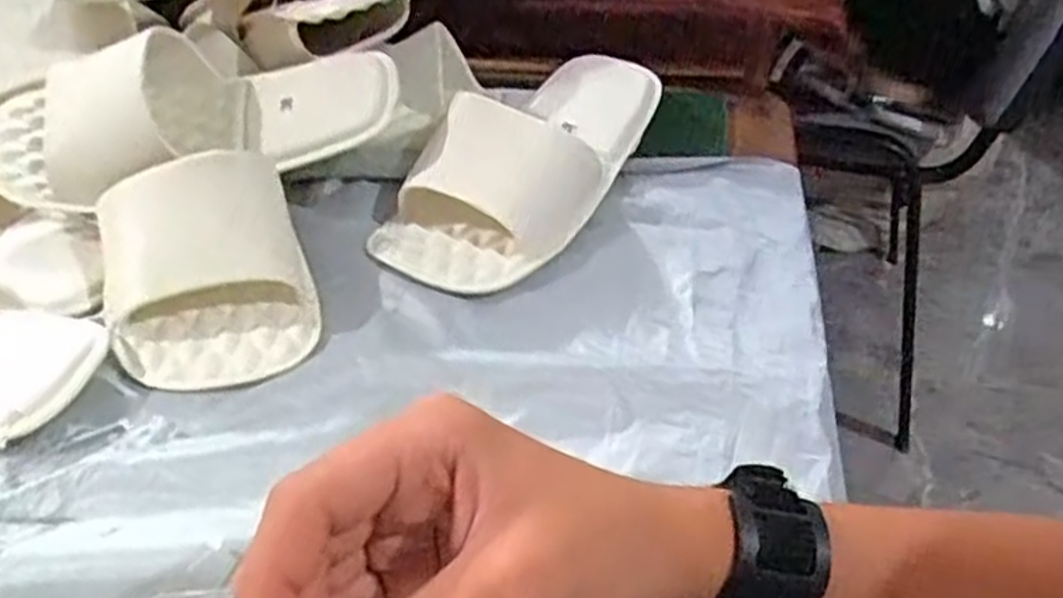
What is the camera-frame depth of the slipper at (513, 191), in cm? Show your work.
Edge pixels: (588, 55), (444, 292)
True size across the view ≈ 16.9 cm
Size in the image = sqrt((588 - 444)^2 + (292 - 55)^2) = 277 px
Focal length ≈ 870 px
Distance from the camera = focal length * true size / size in the image = 870 * 16.9 / 277 = 53.1 cm
